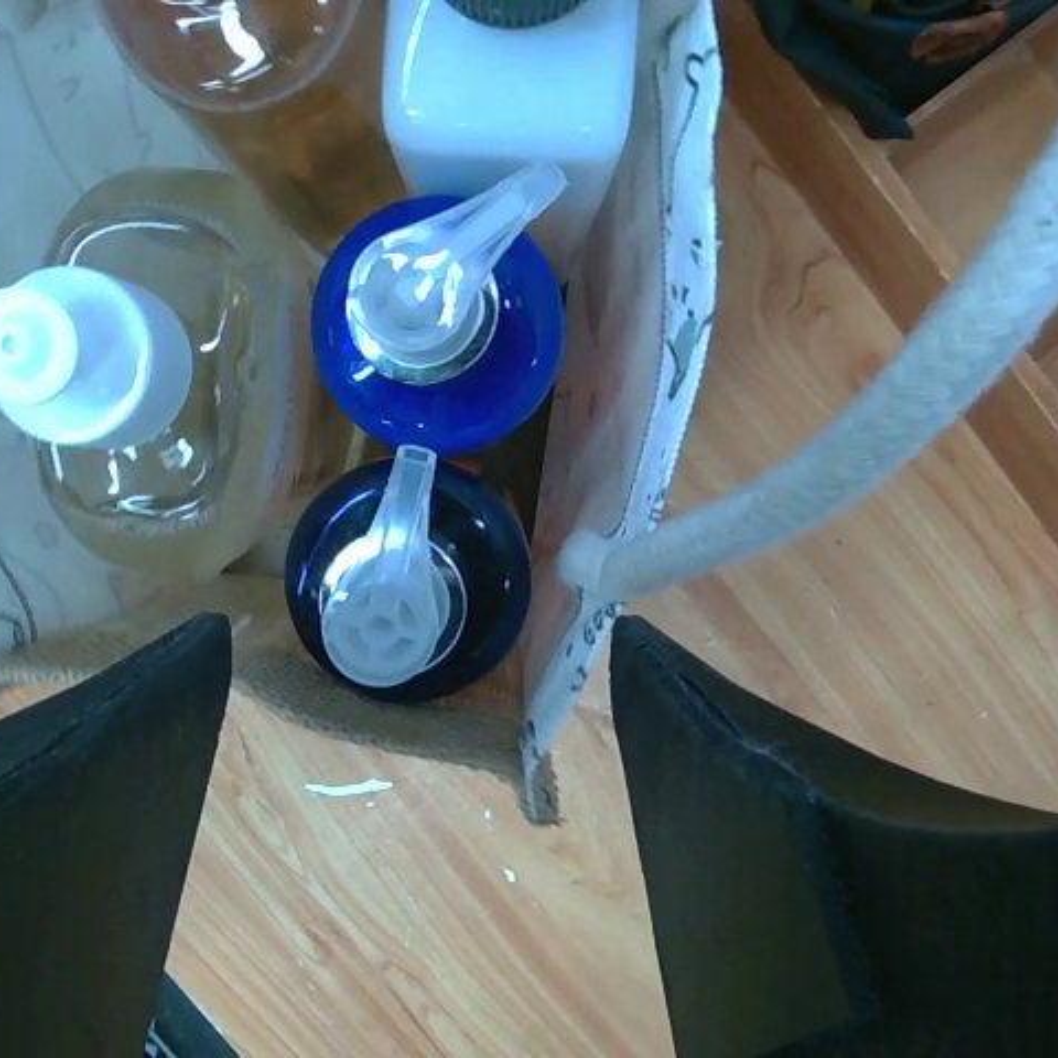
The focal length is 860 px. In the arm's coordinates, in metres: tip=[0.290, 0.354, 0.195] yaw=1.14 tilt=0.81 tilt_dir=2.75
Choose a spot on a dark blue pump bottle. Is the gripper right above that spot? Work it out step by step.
Dark blue pump bottle: at (406, 578)
Spot straight below the gripper: (417, 636)
Gap right in the image ≈ -0.001 m
Gap up in the image ≈ 0.010 m
Image right, in the arm's axes = (cos(yaw), sin(yaw)) = (cos(1.14), sin(1.14)) = (0.418, 0.909)
Image up, in the arm's axes = (-sin(yaw), cos(yaw)) = (-0.909, 0.418)
Move = gap right · image right + gap up · image up = -0.001 · (0.418, 0.909) + 0.010 · (-0.909, 0.418) = (-0.010, 0.003) m
New position = tip + move = (0.290, 0.354) + (-0.010, 0.003) = (0.280, 0.357) m
Distance to move = √((-0.010)² + 0.003²) = 0.010 m
Lined up (within 0.02 m)? 0.010 < 0.02, so yes
